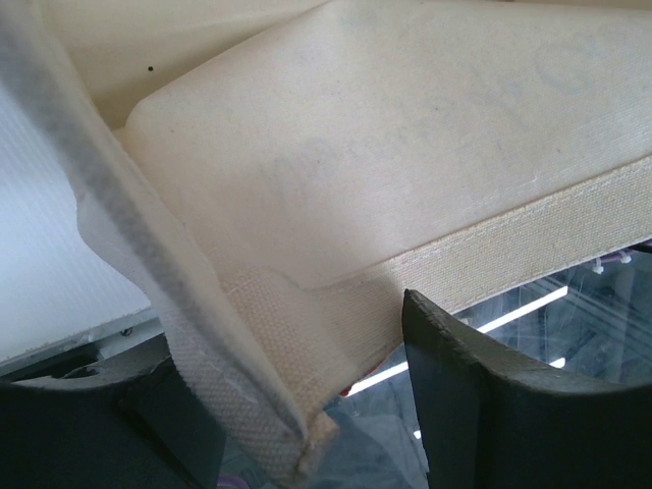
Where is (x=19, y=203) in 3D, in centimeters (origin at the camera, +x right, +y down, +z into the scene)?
(-18.6, -2.8, 24.0)

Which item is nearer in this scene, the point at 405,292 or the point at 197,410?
the point at 197,410

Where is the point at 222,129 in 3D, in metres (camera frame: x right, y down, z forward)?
(-0.045, -0.051, 0.172)

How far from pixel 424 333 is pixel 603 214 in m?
0.096

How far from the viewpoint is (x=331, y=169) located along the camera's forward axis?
16.3cm

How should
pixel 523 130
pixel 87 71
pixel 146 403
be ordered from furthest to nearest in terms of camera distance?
pixel 87 71
pixel 523 130
pixel 146 403

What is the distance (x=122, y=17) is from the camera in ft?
0.693

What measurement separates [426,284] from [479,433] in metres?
0.086

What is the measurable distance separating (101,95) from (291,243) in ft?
0.502

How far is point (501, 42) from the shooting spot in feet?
0.567

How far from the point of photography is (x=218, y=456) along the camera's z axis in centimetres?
10.7

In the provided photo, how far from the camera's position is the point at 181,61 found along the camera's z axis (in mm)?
226

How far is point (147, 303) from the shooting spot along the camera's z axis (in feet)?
0.954

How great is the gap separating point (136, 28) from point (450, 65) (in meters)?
0.169

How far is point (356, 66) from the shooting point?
6.89 inches

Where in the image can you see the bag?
(296,337)

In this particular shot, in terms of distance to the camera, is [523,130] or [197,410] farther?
[523,130]

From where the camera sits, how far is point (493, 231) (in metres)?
0.158
